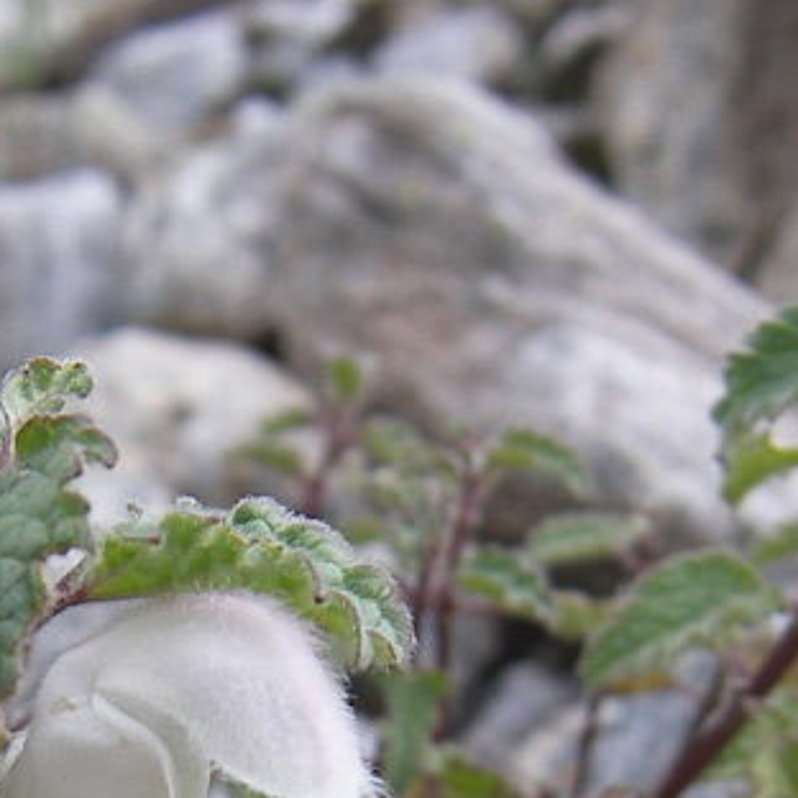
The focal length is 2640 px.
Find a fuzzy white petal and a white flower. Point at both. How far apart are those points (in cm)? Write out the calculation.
Fuzzy white petal: pixel (223, 694), depth ≈ 19.9 cm
White flower: pixel (175, 745), depth ≈ 20.4 cm
Gap across the image ≈ 0.5 cm
Depth gap = 20.4 − 19.9 = 0.5 cm
Distance = √(gap across the image² + depth gap²) = √(0.5² + 0.5²) = 0.7 cm
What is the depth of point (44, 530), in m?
0.18
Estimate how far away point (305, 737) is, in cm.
20.0
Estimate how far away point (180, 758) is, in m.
0.20
